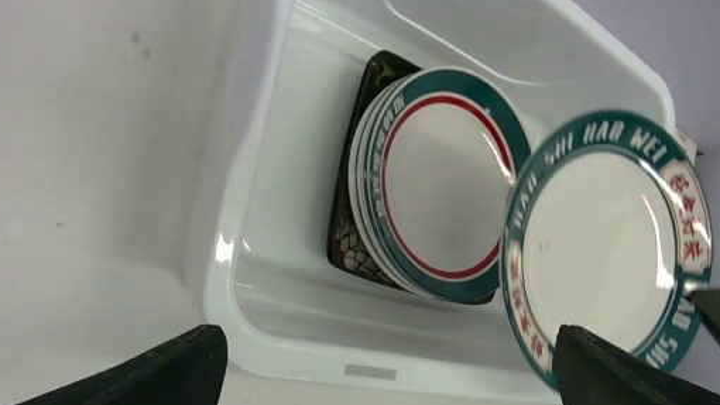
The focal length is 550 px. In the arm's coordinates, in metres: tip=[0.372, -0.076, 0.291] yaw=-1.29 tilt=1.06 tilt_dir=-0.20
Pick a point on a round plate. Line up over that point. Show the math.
Round plate: pixel (606, 253)
Spot straight below the gripper: (203, 311)
Offset right in the image: about 0.253 m
Offset up in the image: about 0.031 m
Image right, in the arm's axes = (cos(yaw), sin(yaw)) = (cos(-1.29), sin(-1.29)) = (0.277, -0.961)
Image up, in the arm's axes = (-sin(yaw), cos(yaw)) = (0.961, 0.277)
Move = offset right * image right + offset up * image up = 0.253 * (0.277, -0.961) + 0.031 * (0.961, 0.277) = (0.100, -0.235) m
Target = tip + move = (0.372, -0.076) + (0.100, -0.235) = (0.472, -0.311) m
Length of the move = sqrt(0.100^2 + (-0.235)^2) = 0.255 m
Lined up already (within 0.02 m)? 0.255 >= 0.02, so no
